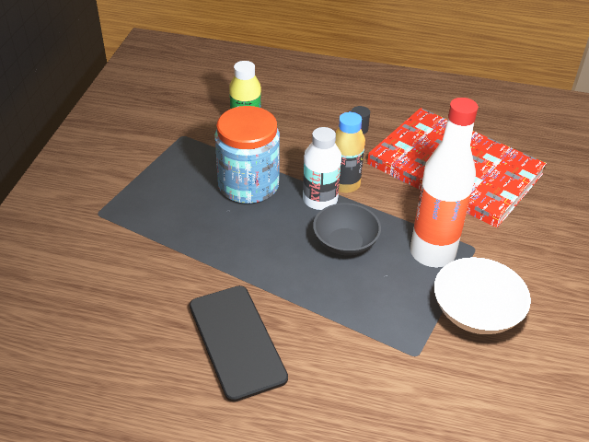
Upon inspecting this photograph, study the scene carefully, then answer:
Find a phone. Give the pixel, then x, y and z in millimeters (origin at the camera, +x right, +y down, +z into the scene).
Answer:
[237, 343], at (-65, 141, 876)

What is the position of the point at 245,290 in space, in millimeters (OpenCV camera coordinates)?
(-60, 85, 934)

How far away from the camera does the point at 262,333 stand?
88.8 cm

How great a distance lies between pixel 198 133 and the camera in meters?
1.167

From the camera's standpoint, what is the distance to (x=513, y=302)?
36.14 inches

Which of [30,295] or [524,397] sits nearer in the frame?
[524,397]

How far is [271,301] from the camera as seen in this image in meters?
0.933

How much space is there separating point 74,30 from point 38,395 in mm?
717

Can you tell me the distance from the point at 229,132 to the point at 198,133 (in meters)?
0.189

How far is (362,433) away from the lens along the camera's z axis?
2.648ft

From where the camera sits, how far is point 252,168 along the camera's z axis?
1.006m

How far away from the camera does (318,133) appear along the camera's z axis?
99.1 centimetres

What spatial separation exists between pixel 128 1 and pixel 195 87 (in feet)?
5.344

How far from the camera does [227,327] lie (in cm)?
89.3

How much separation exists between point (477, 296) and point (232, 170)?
354mm

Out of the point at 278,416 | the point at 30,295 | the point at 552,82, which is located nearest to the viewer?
the point at 278,416

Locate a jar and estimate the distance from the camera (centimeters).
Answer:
(248,154), 99.0 centimeters

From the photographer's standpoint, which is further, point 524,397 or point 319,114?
point 319,114

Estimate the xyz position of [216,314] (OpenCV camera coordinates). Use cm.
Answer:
(-9.2, 11.1, 90.7)
